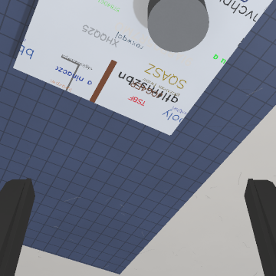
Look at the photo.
Input: Determine whether the cylinder at (177, 24) is positioned farther from the camera than pixel (45, 171). Yes or no?
Output: no
Input: Between pixel (238, 55) and pixel (142, 185), which is at greater depth? Tell me briefly.
Output: That would be pixel (142, 185).
Input: How far away from the viewer does pixel (261, 270) sit? Measure in centimeters. Tell me briefly.
Output: Close to 47.9 centimetres.
Input: Q: distance between the cylinder at (177, 24) and pixel (261, 270)? Measure in centimeters. Tell me briefly.
Output: It's about 34.4 centimetres.
Input: quick q: pixel (250, 163) farther from cam than pixel (219, 254)? Yes or no?
Output: no
Input: Find the distance between pixel (251, 109) and the camera. Measure in centimeters. Tell me briefly.
Output: It's about 33.1 centimetres away.
Input: How far apart, point to point, are pixel (45, 171) and pixel (251, 109)? Measure in centimeters. Tell me briefly.
Output: Somewhere around 19.2 centimetres.
Input: What distance separates pixel (250, 163) from pixel (219, 254)? Measure in centimeters. Tell me briefly.
Output: ~14.0 centimetres
